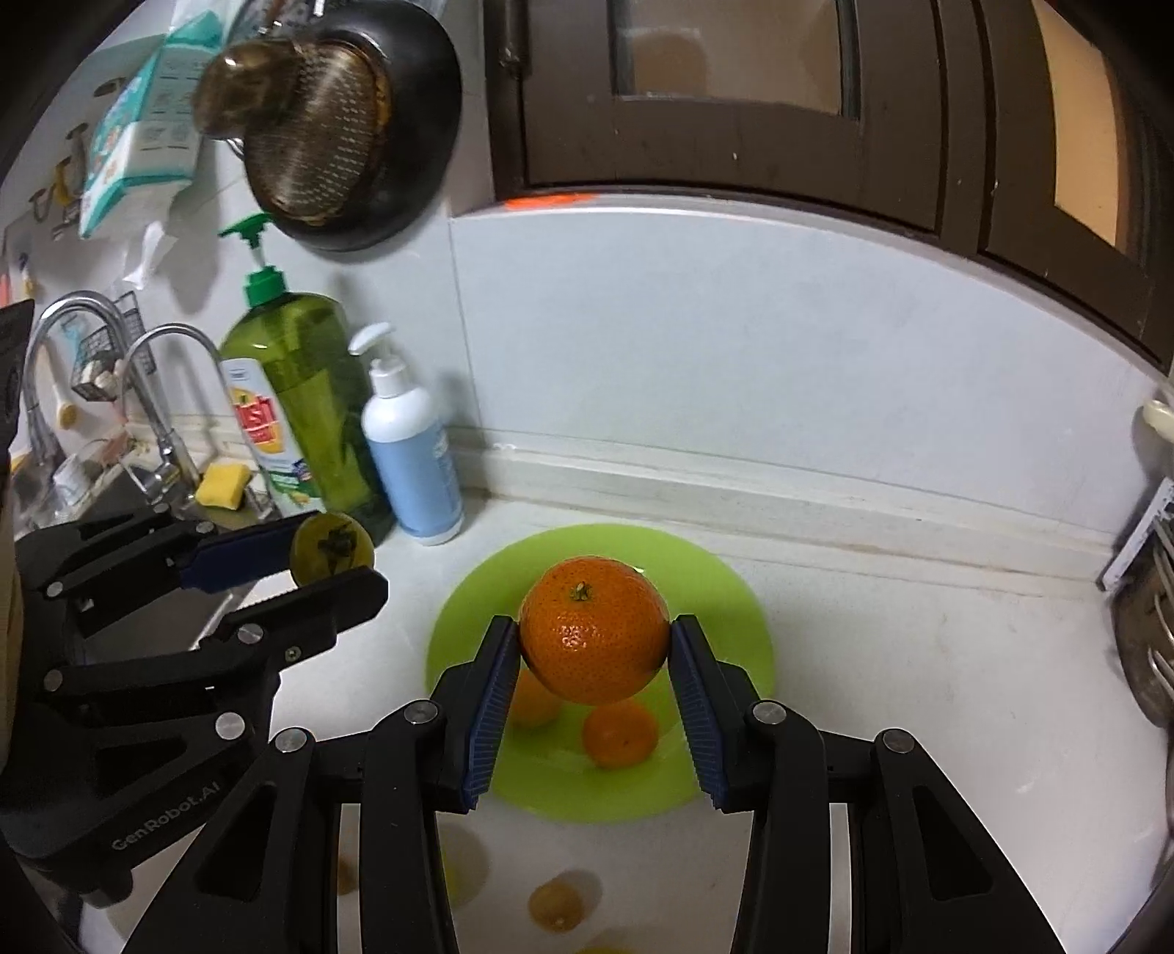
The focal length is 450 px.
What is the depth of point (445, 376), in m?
0.36
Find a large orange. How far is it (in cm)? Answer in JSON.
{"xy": [593, 624], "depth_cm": 10.6}
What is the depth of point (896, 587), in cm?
31.3
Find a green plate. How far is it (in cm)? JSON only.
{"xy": [544, 773], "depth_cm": 21.7}
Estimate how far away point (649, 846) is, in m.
0.19
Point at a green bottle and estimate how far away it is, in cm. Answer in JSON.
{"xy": [299, 395], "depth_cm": 26.3}
